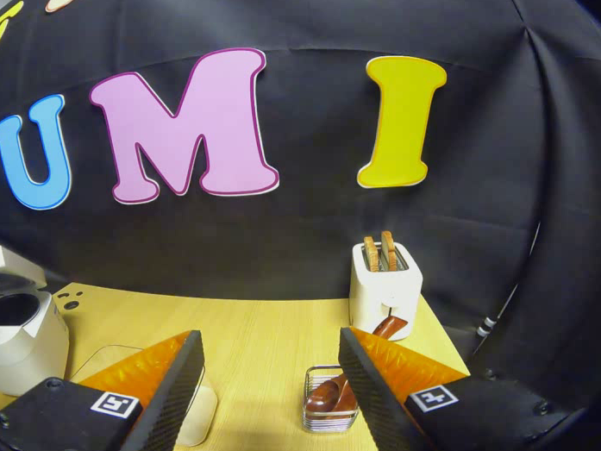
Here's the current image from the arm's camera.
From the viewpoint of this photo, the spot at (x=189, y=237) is fifty-six centimetres away.
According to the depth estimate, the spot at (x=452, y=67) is thirty-nine centimetres from the camera.
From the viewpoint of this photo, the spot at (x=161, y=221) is fifty-three centimetres away.
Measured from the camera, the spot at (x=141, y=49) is thirty-four centimetres away.
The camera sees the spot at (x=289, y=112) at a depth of forty-three centimetres.
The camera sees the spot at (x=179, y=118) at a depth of forty-one centimetres.
